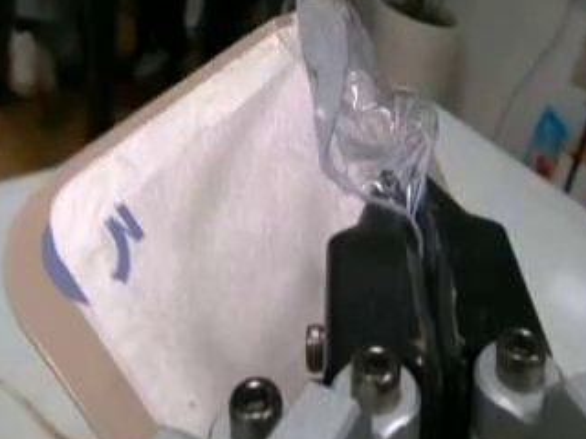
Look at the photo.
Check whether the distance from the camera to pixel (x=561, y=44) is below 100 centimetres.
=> no
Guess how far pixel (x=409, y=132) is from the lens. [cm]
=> Looks like 14.0 centimetres.
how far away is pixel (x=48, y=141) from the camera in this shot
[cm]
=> About 217.5 centimetres from the camera.
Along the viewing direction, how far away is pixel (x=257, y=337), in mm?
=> Maybe 161 millimetres.
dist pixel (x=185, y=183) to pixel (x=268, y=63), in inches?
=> Around 1.5 inches.
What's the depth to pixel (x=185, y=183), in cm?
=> Roughly 16.9 centimetres from the viewpoint.
